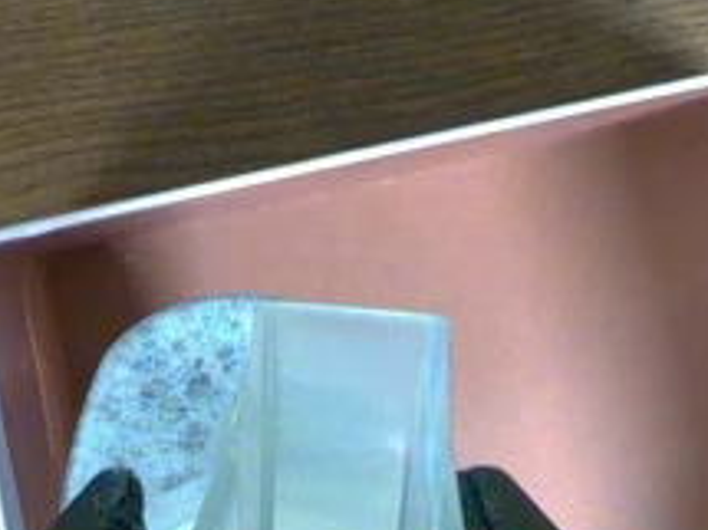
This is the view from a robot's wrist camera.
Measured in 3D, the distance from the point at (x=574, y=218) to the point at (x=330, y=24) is 82 mm.
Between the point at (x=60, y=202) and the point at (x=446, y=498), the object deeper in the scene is the point at (x=60, y=202).
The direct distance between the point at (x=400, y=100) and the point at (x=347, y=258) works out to 44 mm.
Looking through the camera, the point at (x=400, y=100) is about 279 mm away.
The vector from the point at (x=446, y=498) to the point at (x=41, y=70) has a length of 213 mm.
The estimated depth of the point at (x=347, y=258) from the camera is 280 mm.
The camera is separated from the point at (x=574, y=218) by 286 mm.
